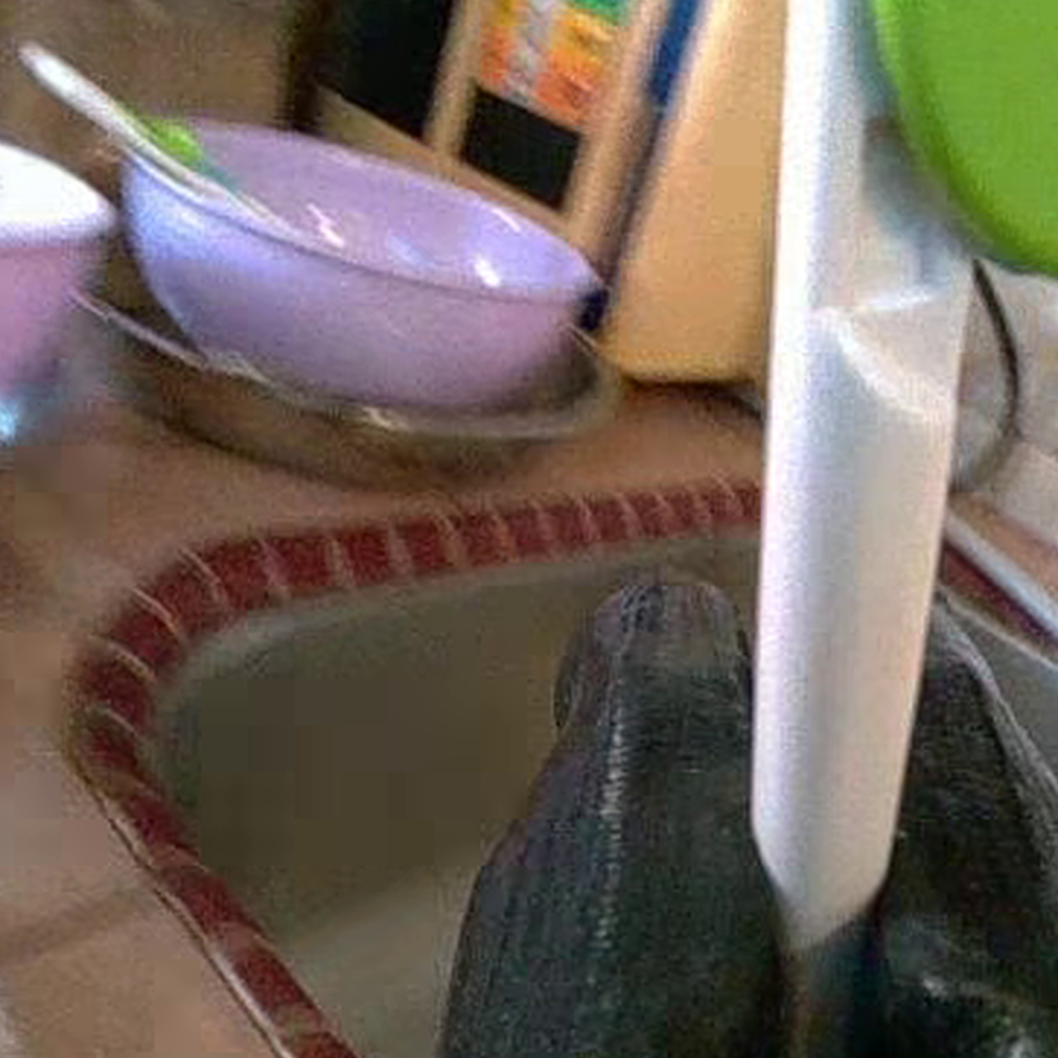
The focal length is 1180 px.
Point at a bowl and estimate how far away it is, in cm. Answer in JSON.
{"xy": [406, 292], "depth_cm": 31.0}
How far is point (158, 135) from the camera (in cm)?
32.5
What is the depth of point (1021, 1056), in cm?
5.4
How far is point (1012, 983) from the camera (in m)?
0.06
